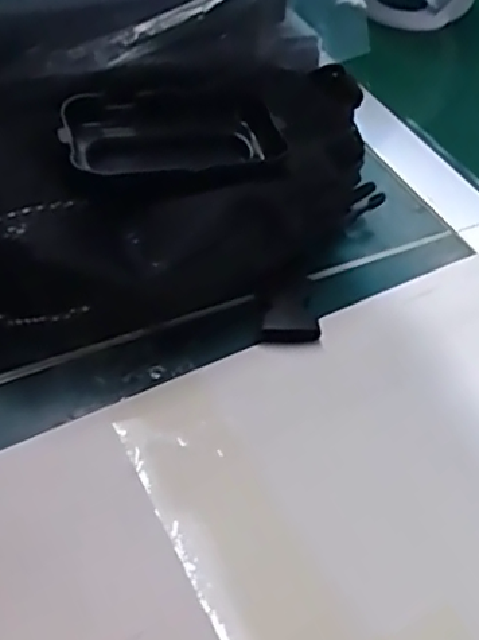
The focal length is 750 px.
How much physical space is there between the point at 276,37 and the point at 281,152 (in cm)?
11.4

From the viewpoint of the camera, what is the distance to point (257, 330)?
1.192 feet

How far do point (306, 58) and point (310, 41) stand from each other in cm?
1.1

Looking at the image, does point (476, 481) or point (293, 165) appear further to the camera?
point (293, 165)

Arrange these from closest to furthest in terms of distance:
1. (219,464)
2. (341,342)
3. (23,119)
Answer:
(219,464) → (341,342) → (23,119)

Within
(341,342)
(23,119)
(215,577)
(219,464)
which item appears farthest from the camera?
(23,119)

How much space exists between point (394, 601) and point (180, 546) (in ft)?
0.278

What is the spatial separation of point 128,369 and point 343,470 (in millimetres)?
107

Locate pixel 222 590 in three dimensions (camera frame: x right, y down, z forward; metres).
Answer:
(-0.006, 0.101, 0.286)

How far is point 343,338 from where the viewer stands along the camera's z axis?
0.366 metres

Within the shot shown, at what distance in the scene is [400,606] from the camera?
0.948 ft

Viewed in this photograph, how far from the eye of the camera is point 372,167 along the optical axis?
0.431m

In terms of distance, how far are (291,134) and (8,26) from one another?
15.0cm

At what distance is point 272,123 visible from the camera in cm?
38.4

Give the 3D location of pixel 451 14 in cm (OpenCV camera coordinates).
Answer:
(17.5, -25.3, 60.1)

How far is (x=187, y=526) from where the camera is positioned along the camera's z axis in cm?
30.0

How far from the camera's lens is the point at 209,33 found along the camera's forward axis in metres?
0.416

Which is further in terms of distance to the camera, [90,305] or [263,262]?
[263,262]

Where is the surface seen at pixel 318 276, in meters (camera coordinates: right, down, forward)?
(0.042, -0.023, 0.397)

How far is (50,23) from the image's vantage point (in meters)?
0.380

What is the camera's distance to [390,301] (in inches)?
15.24

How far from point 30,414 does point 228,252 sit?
0.383 ft

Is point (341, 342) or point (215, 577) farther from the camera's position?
point (341, 342)
